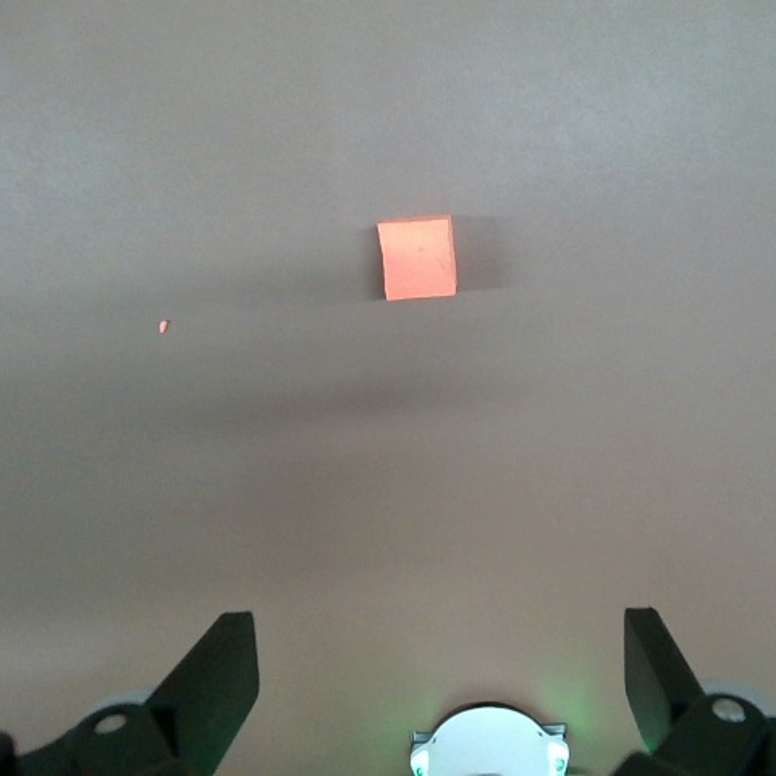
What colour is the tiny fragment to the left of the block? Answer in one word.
Orange
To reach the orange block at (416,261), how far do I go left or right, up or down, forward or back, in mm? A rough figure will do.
Left by 40 millimeters / up by 124 millimeters / forward by 364 millimeters
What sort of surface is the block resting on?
It is resting on a plain, smooth grey surface.
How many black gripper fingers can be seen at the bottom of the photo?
There are two black gripper fingers.
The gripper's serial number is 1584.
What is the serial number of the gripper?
The gripper's serial number is 1584.
